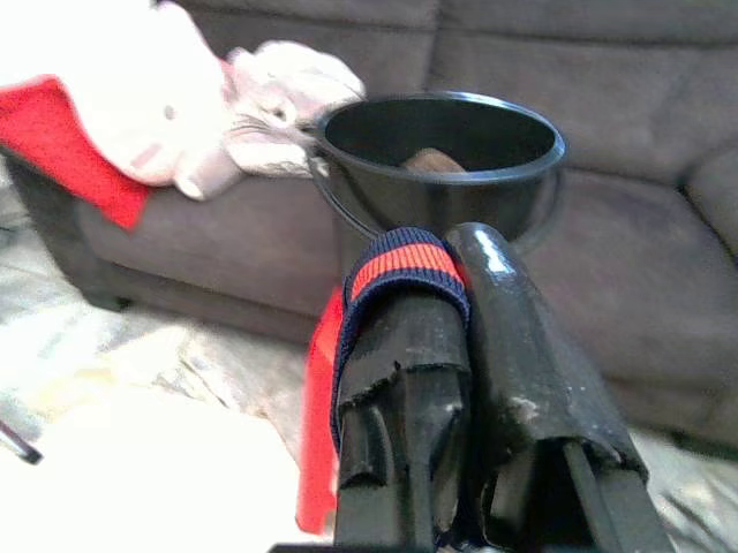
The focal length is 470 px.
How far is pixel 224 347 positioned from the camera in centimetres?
120.4

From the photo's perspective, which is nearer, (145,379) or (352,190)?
(352,190)

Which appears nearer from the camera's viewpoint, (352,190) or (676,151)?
(352,190)

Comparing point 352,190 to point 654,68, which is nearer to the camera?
point 352,190

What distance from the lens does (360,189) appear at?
478mm

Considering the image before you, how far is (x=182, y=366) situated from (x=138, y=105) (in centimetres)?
60.9

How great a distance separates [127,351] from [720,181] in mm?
1413

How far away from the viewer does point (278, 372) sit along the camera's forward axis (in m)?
1.140

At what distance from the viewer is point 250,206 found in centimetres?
95.3

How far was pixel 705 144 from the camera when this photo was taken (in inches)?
40.87

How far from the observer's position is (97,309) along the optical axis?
4.295 feet

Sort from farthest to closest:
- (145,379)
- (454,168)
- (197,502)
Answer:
(145,379) → (197,502) → (454,168)

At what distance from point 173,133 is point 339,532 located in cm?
99.0

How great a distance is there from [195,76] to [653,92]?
39.64 inches

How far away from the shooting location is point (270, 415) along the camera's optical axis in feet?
3.391

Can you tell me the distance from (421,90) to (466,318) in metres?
1.223

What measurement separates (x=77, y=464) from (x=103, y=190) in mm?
551

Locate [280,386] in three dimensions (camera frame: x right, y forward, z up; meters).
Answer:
(-0.209, 1.102, -0.275)

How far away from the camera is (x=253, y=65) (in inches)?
41.61

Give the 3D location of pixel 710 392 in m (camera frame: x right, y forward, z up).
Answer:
(0.618, 0.840, -0.221)

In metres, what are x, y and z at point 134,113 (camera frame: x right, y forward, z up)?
(-0.447, 0.883, 0.298)

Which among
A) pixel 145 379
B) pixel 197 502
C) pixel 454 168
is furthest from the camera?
pixel 145 379

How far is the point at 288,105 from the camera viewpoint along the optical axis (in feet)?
3.055
